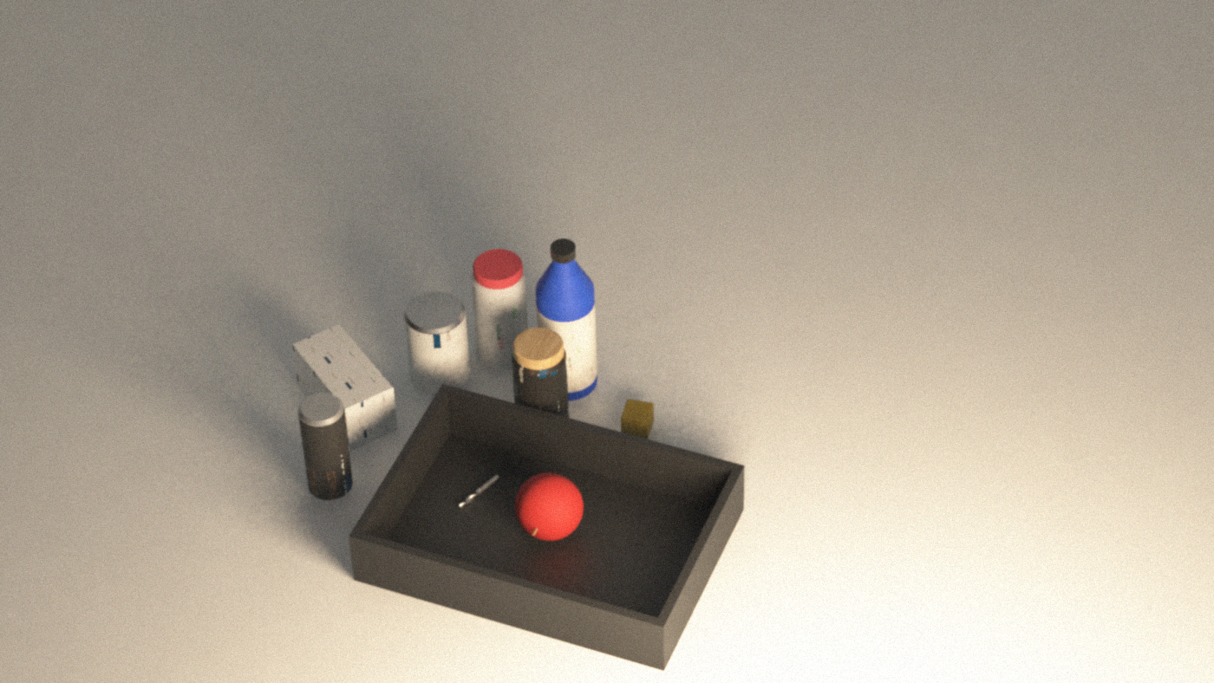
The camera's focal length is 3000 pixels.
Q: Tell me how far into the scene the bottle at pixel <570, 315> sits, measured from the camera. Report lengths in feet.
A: approximately 11.6 feet
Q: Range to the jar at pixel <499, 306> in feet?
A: approximately 11.8 feet
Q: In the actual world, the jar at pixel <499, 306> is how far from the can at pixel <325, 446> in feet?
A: approximately 0.9 feet
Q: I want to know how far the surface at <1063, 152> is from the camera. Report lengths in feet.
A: approximately 12.9 feet
